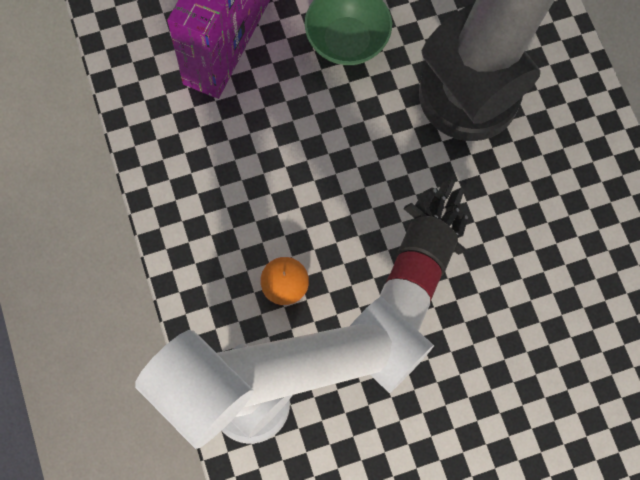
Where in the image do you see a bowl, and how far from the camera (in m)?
(348, 29), 1.398 m

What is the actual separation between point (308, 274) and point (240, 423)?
0.825ft

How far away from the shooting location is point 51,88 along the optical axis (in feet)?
7.32

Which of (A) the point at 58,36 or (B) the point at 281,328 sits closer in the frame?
(B) the point at 281,328

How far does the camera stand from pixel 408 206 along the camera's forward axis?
46.68 inches

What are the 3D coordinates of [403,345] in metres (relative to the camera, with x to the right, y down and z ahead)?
(0.089, 0.112, 1.082)

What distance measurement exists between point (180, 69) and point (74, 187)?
2.975 ft

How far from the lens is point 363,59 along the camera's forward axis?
1.34 m

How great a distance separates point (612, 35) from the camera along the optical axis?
2296 mm

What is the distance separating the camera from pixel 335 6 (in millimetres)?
1395

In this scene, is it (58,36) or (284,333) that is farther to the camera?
(58,36)

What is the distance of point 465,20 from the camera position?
124.7 cm

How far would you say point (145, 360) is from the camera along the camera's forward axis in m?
2.05

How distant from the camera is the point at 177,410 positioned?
0.88 m

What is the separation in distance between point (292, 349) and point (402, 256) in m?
0.23

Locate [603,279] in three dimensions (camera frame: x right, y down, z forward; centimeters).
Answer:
(36.3, 5.1, 130.0)

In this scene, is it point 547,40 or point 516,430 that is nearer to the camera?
point 516,430

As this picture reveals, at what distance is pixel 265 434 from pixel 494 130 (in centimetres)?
49.2
